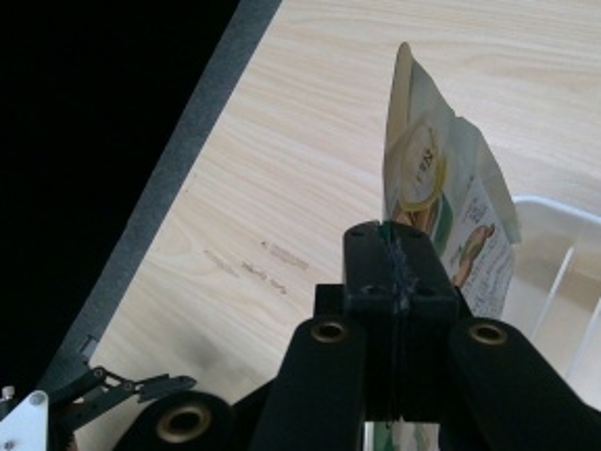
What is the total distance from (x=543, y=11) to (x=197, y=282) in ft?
1.133

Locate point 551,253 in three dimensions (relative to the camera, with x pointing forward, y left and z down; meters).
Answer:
(0.253, -0.146, 0.016)

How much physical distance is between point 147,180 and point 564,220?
37.02 inches

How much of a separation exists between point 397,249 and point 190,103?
3.263 ft

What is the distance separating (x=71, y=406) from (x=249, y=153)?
0.234 metres

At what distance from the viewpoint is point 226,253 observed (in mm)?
395

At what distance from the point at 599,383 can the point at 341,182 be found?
0.712 feet

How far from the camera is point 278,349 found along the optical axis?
351mm

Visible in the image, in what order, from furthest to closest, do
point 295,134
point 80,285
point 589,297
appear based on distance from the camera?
1. point 80,285
2. point 295,134
3. point 589,297

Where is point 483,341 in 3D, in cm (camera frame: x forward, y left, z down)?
(6.8, -2.8, 1.8)

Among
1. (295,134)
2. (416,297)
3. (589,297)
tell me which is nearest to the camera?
(416,297)

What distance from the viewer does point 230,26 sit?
102.3cm

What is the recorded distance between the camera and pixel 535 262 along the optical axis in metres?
0.275

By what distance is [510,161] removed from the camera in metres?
0.299

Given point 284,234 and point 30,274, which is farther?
point 30,274

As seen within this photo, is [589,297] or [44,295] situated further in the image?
[44,295]

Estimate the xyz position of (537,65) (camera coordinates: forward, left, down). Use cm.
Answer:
(30.4, -16.6, -11.2)

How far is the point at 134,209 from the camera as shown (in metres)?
1.009

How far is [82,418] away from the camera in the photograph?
0.319 meters

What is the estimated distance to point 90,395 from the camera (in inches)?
12.94

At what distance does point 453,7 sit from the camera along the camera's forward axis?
344mm

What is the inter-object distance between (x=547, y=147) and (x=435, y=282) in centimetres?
25.8

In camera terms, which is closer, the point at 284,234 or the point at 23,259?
the point at 284,234
